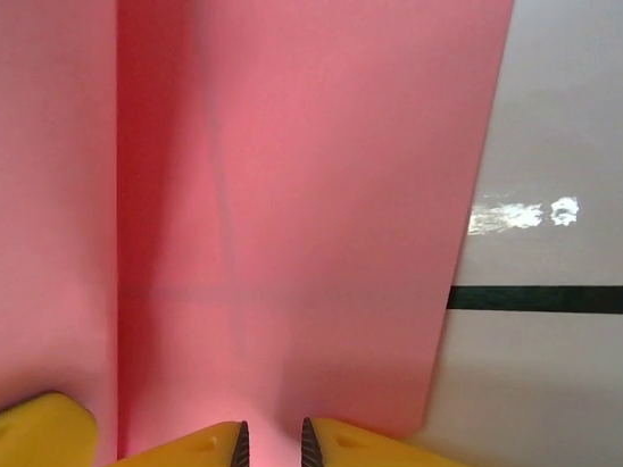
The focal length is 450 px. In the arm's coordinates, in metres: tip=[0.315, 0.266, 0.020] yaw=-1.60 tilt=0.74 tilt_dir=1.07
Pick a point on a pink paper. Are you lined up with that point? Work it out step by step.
Pink paper: pixel (301, 139)
Going straight down, the gripper lands at: (300, 427)
Gap right in the image: about 0.003 m
Gap up in the image: about 0.061 m
Image right, in the arm's axes = (cos(yaw), sin(yaw)) = (cos(-1.60), sin(-1.60)) = (-0.029, -1.000)
Image up, in the arm's axes = (-sin(yaw), cos(yaw)) = (1.000, -0.029)
Move = gap right * image right + gap up * image up = 0.003 * (-0.029, -1.000) + 0.061 * (1.000, -0.029) = (0.061, -0.005) m
Goal = tip + move = (0.315, 0.266) + (0.061, -0.005) = (0.376, 0.261) m
Length of the move = sqrt(0.061^2 + (-0.005)^2) = 0.061 m
Lined up (within 0.02 m)? 0.061 >= 0.02, so no
